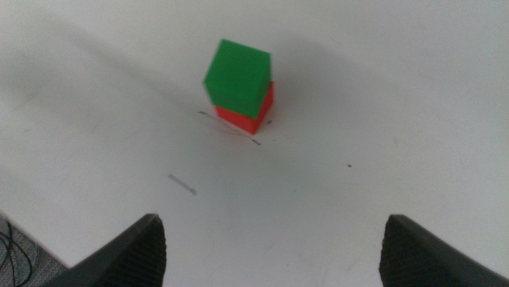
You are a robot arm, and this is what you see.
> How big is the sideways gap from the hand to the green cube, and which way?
0.9 inches to the left
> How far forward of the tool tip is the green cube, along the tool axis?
Roughly 9.1 inches
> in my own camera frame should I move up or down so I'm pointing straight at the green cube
Up
